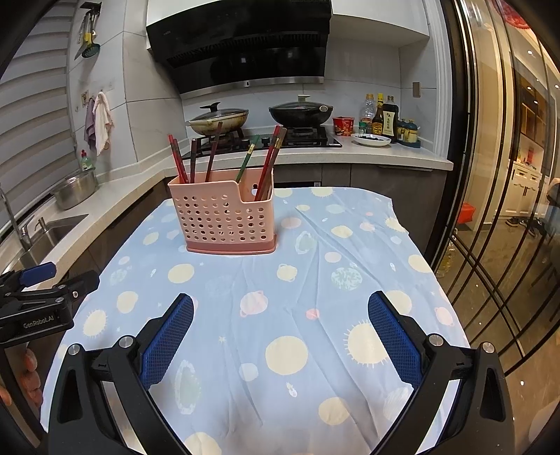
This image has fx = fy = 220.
### Between the surface at (127, 293) and the surface at (439, 91), which is at greater depth?
the surface at (439, 91)

### Between the surface at (145, 165) and the surface at (187, 114), which is at greater depth?
the surface at (187, 114)

### Between the surface at (207, 110) and the surface at (241, 209), which is at greater depth?
the surface at (207, 110)

### Compute the depth of the surface at (375, 128) in camera coordinates.
approx. 104.0 cm

